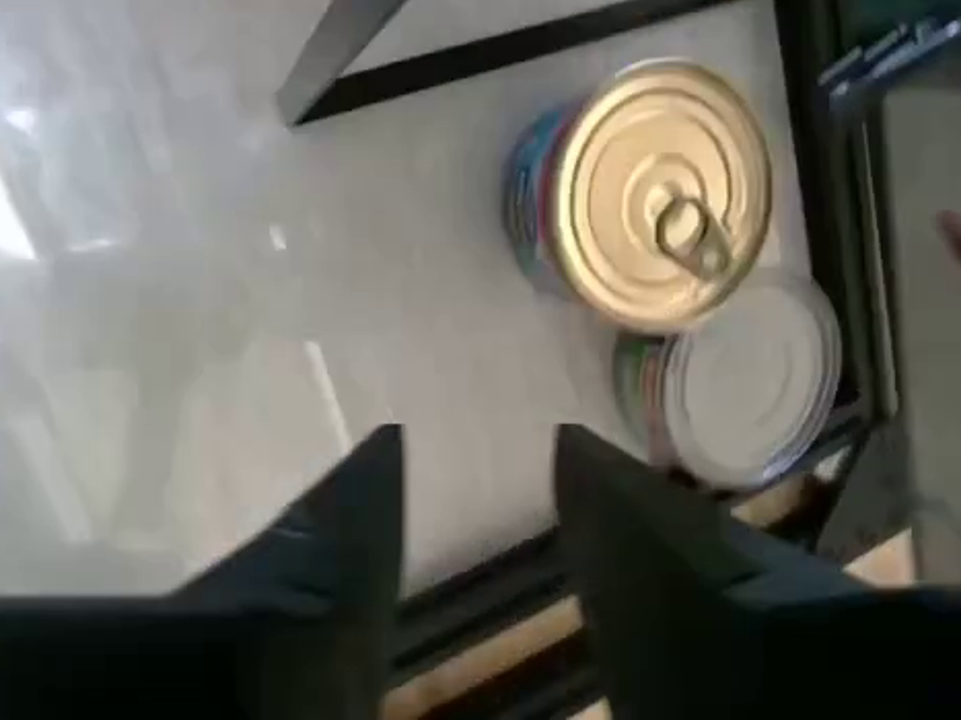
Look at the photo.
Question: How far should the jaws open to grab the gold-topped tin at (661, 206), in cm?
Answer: 8.3 centimeters

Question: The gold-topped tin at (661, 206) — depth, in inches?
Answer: 8.7 inches

